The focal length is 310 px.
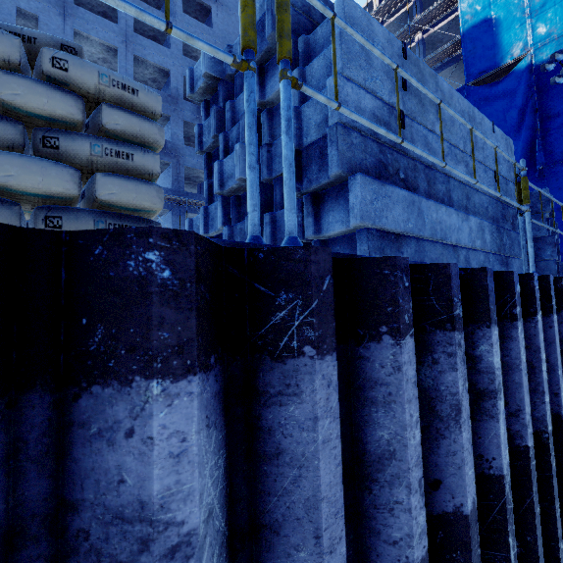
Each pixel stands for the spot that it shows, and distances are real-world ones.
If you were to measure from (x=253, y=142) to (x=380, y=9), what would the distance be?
4044 centimetres

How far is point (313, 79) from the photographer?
2696 mm

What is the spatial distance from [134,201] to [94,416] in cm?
131

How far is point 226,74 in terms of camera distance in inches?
152

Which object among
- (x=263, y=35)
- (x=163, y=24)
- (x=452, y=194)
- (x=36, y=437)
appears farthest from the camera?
(x=452, y=194)

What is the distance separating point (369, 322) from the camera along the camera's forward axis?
1.32 metres

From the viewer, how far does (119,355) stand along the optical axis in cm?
69

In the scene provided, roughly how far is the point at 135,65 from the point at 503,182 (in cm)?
3121

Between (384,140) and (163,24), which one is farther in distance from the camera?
(384,140)

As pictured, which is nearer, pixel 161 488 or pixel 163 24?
pixel 161 488

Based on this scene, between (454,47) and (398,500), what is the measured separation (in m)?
34.4

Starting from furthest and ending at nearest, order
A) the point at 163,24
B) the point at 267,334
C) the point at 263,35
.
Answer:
1. the point at 263,35
2. the point at 163,24
3. the point at 267,334

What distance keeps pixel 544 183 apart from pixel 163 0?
115ft

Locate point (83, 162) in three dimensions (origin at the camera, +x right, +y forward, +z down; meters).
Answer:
(-1.03, 1.59, -0.62)

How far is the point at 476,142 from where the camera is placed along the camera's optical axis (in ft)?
13.1

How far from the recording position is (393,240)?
2.62 m

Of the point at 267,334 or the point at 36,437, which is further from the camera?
the point at 267,334

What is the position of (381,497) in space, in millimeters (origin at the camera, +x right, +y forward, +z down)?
(397, 1271, 867)

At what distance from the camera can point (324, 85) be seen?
2597 millimetres

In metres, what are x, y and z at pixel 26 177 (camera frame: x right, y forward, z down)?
(-1.16, 1.38, -0.47)

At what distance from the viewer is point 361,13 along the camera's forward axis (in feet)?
8.66

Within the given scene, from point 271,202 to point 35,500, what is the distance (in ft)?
10.2

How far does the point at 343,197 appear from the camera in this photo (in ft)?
8.14
